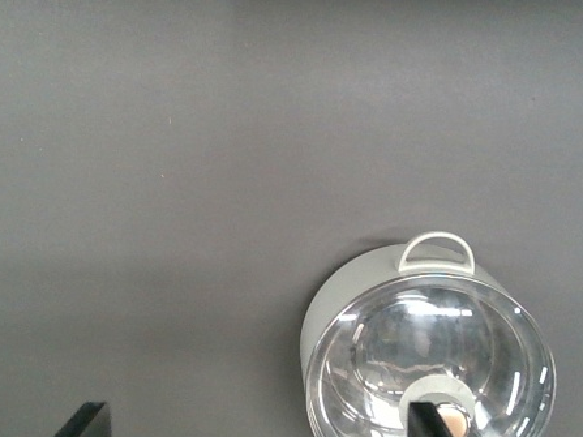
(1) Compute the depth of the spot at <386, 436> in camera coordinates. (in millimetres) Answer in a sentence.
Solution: The spot at <386, 436> appears at a camera distance of 542 millimetres.
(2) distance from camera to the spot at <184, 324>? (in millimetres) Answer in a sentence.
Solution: From where the picture was taken, the spot at <184, 324> is about 603 millimetres away.
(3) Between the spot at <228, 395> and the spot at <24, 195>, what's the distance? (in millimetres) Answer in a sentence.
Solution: Going straight from the spot at <228, 395> to the spot at <24, 195> covers 342 millimetres.
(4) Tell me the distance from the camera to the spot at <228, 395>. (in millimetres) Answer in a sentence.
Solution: The camera is separated from the spot at <228, 395> by 619 millimetres.
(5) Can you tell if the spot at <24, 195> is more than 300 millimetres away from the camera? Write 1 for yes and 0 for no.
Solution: 1
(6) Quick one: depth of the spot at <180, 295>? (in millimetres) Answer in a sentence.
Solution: The spot at <180, 295> appears at a camera distance of 597 millimetres.
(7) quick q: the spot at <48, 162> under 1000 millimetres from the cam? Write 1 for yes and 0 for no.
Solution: 1
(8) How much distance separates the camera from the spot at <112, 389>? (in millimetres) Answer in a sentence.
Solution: The photo places the spot at <112, 389> at a depth of 616 millimetres.
